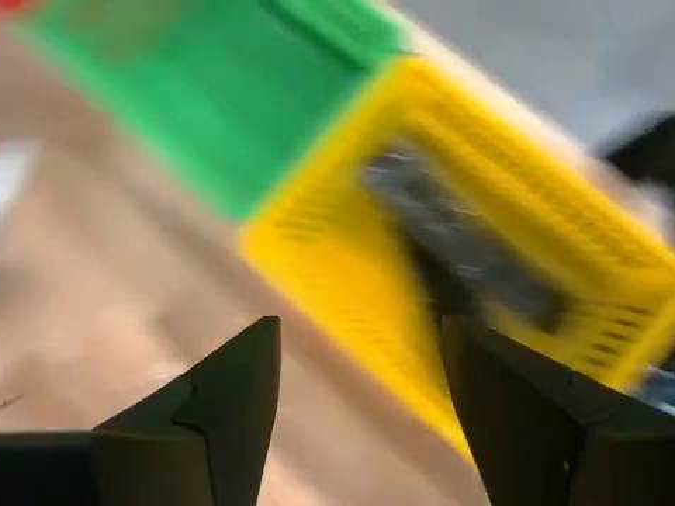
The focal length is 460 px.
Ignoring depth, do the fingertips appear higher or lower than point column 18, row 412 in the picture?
higher

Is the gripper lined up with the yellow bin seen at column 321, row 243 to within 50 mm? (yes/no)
yes

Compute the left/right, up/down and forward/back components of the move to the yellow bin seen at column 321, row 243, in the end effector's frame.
13 mm to the left / 25 mm down / 134 mm forward

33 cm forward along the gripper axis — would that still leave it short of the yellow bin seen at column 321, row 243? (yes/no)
no

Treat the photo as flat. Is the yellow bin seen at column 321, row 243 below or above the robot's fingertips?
above

